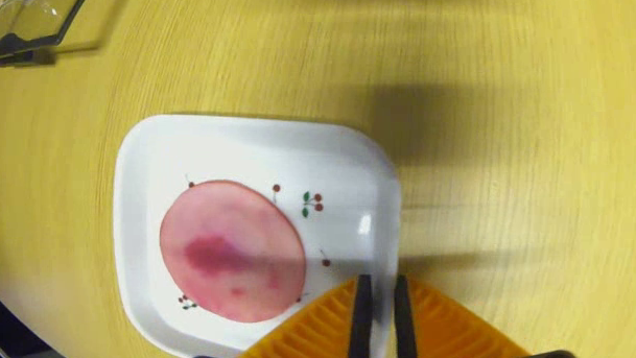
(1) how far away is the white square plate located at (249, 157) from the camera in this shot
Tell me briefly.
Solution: The camera sees the white square plate located at (249, 157) at a depth of 0.17m.
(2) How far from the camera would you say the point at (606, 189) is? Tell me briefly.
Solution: The point at (606, 189) lies at roughly 0.13m from the camera.
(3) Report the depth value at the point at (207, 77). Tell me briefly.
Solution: Seen from the camera, the point at (207, 77) lies at a depth of 0.18m.
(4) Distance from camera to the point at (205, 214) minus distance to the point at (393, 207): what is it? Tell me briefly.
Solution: Taking the point at (393, 207) as the reference, the point at (205, 214) is farther away by 0.03m.
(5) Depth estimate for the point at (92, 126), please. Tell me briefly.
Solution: The camera sees the point at (92, 126) at a depth of 0.21m.
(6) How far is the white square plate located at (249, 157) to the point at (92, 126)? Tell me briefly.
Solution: The distance from the white square plate located at (249, 157) to the point at (92, 126) is 0.14m.
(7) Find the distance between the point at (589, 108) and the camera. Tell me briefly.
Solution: The depth of the point at (589, 108) is 0.13m.
